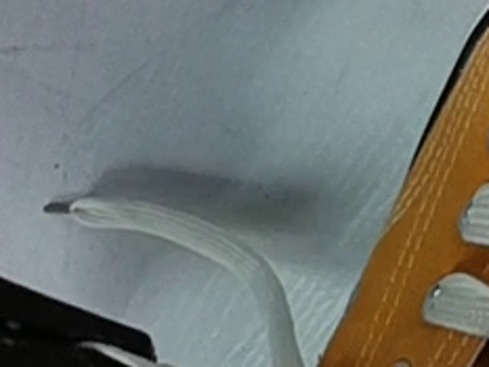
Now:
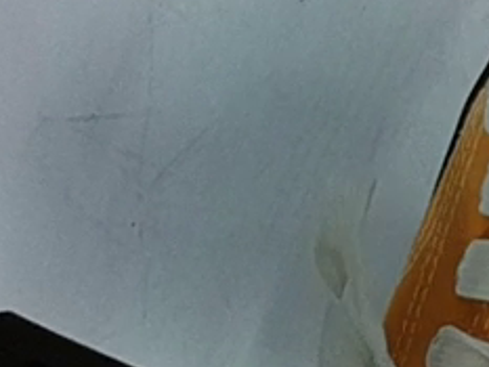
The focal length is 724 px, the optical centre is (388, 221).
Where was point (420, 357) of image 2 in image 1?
[415, 309]
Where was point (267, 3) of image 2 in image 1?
out of view
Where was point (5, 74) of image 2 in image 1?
out of view
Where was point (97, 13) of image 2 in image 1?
out of view
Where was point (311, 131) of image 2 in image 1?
[267, 68]
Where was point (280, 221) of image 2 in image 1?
[227, 164]
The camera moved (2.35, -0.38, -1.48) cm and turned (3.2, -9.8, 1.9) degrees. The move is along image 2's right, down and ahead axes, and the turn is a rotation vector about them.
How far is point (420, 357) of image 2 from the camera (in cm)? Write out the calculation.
Same point in image 1: (415, 309)
Lens distortion: small
Corrected for the turn = (415, 309) rotated by (-3.2, 9.8, -1.9) degrees = (546, 350)
Shift in x = 546 - 420 = 126 px
Pixels from centre = 546 - 388 = 158 px
Depth = (focal length * move right - pixels from centre * move ahead) / shift = (724 * 2.35 - 158 * (-1.48)) / 126 = (1701.4 - (-233.84)) / 126 = 1935.24 / 126 = 15.4 cm
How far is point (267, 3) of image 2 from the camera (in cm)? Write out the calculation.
Same point in image 1: out of view, so can't triangulate
Estimated depth ~ 23.6 cm
